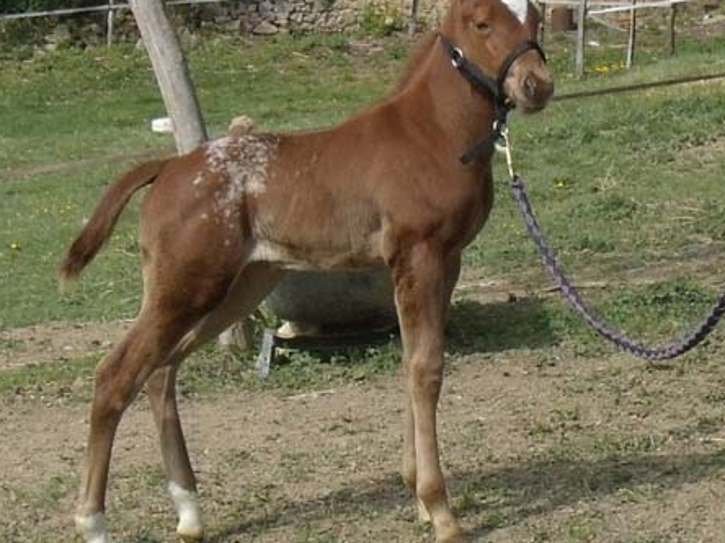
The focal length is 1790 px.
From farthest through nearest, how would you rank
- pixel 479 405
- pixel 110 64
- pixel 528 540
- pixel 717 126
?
pixel 110 64
pixel 717 126
pixel 479 405
pixel 528 540

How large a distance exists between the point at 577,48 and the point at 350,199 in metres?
16.1

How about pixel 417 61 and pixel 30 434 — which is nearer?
pixel 417 61

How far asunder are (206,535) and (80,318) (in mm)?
4372

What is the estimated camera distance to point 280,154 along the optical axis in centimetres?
647

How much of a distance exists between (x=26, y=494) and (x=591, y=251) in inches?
187

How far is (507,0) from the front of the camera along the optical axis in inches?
241

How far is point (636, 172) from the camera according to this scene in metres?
13.3

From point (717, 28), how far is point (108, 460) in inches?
818

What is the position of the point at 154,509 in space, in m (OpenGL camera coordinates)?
(-0.79, -0.91, -6.84)

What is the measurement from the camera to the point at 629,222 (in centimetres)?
1164

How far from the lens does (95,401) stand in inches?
249

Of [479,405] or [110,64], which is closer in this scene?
[479,405]

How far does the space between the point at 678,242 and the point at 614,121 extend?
4.45 metres

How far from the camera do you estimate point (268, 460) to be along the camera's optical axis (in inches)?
289

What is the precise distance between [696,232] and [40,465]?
5099 mm

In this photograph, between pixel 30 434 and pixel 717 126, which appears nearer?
pixel 30 434

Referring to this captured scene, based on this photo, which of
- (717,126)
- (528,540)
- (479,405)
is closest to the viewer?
(528,540)

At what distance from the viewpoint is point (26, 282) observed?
481 inches

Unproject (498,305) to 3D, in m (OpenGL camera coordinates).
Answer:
(0.72, -0.18, -9.55)

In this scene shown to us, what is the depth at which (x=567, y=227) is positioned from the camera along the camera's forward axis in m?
11.7

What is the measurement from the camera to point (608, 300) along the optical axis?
31.1 feet

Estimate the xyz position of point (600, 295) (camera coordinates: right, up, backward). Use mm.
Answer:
(1272, -131, -9647)
